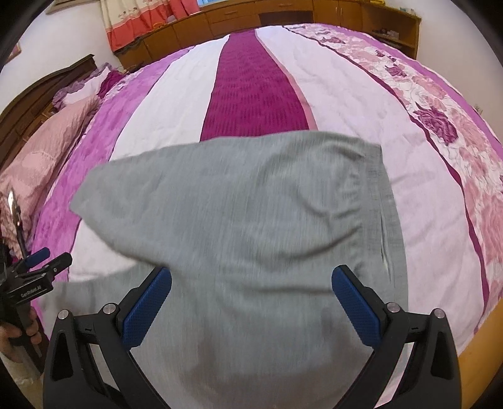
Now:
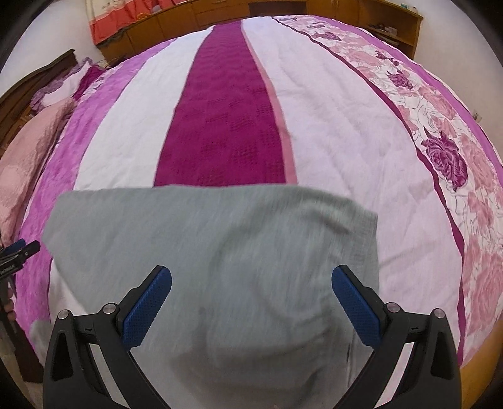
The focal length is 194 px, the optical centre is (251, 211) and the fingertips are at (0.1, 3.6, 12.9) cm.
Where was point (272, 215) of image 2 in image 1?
[303, 149]
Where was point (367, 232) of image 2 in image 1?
[375, 156]
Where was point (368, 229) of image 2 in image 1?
[375, 153]
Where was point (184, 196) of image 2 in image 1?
[229, 143]
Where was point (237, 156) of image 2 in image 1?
[271, 119]
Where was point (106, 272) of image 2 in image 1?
[148, 212]
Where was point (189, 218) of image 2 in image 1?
[235, 155]
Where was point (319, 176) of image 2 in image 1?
[334, 127]
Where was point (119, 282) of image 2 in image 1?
[161, 217]
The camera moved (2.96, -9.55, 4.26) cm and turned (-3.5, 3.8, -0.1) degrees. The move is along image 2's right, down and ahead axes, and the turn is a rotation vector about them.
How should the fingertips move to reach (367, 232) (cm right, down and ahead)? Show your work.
Match in image 1: (375, 156)
Lens distortion: too large to triangulate
Estimated depth ≈ 15.2 cm
Right of the camera ≈ 10.5 cm
Down from the camera ≈ 1.9 cm
Offset = (right, down, depth) - fingertips = (10.5, 1.9, 15.2) - (0.1, 3.6, 12.9) = (10.4, -1.7, 2.3) cm
Between the fingers? no
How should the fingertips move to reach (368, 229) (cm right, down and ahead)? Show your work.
Match in image 1: (375, 153)
Lens distortion: too large to triangulate
Estimated depth ≈ 15.3 cm
Right of the camera ≈ 10.7 cm
Down from the camera ≈ 1.6 cm
Offset = (right, down, depth) - fingertips = (10.7, 1.6, 15.3) - (0.1, 3.6, 12.9) = (10.6, -2.0, 2.4) cm
Between the fingers? no
